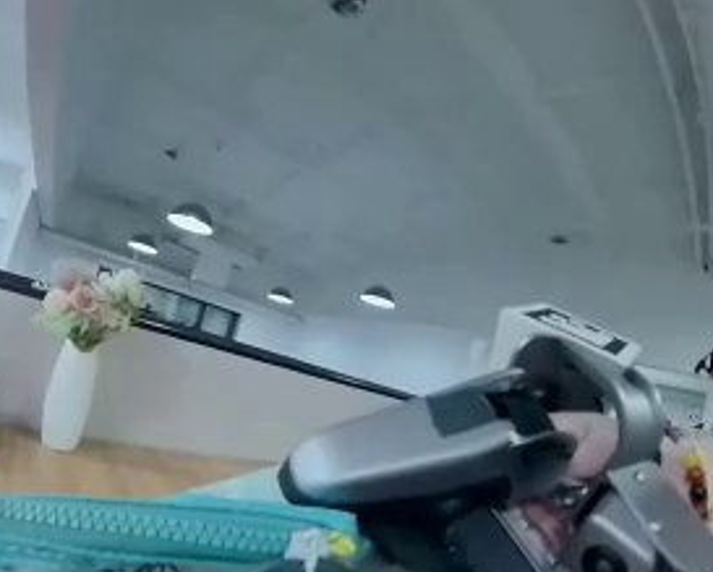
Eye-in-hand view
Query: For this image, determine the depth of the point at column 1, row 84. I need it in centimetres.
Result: Around 299.9 cm
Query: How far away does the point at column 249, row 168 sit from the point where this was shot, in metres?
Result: Around 4.437 m
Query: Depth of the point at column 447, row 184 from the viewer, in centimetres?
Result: Around 414.2 cm
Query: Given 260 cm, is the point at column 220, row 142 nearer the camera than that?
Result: No
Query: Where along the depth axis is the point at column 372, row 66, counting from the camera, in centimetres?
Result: Around 304.5 cm
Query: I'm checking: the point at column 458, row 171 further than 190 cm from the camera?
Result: Yes
